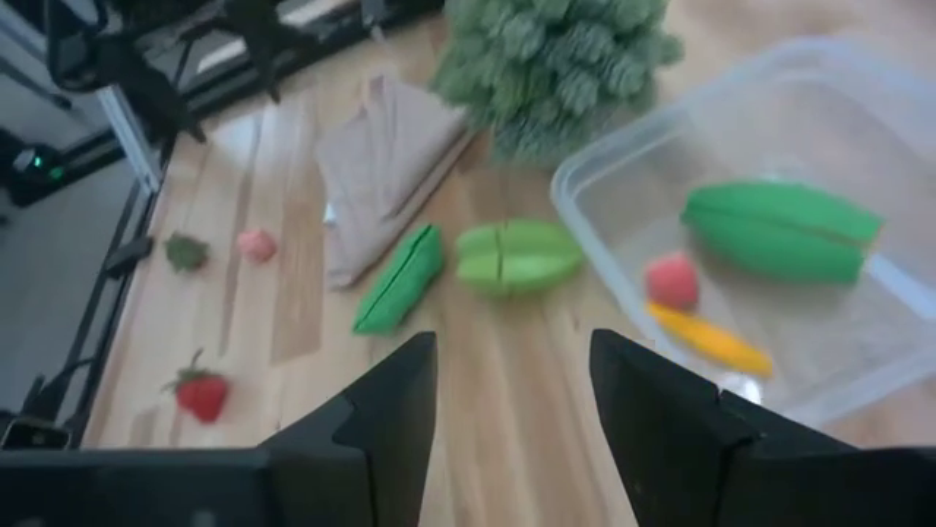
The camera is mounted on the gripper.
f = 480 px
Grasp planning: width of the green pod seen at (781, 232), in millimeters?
47
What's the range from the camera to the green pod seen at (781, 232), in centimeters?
22.7
